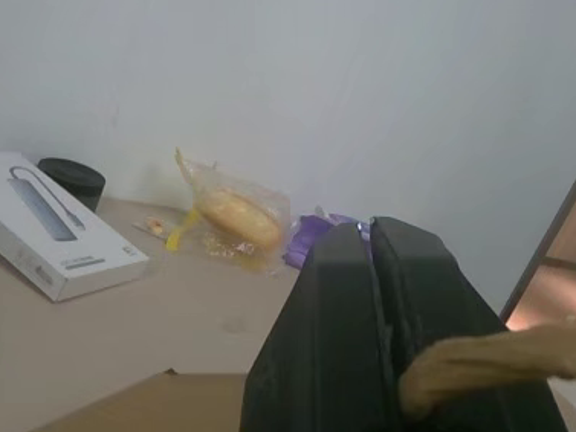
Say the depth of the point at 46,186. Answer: 52.3 centimetres
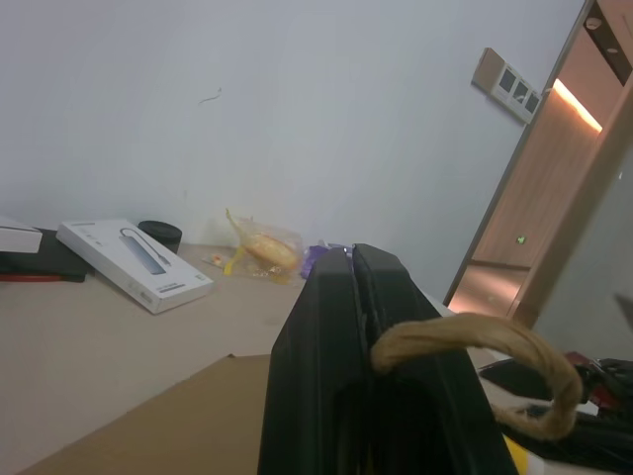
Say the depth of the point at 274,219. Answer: 74.5 centimetres
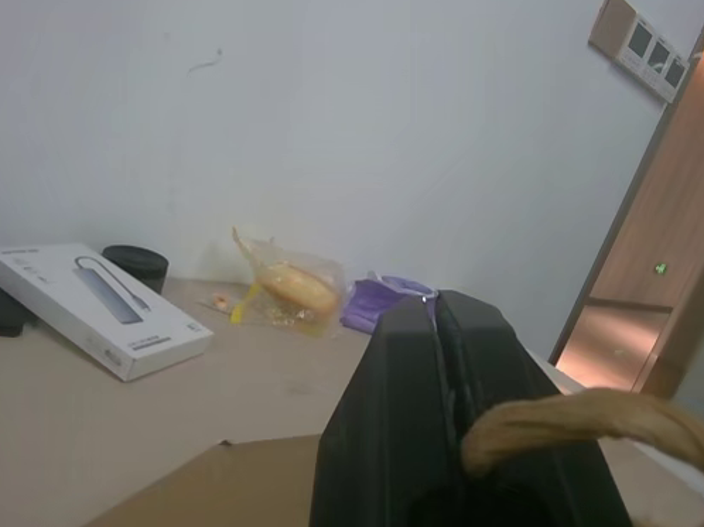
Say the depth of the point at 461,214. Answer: 89.1 centimetres
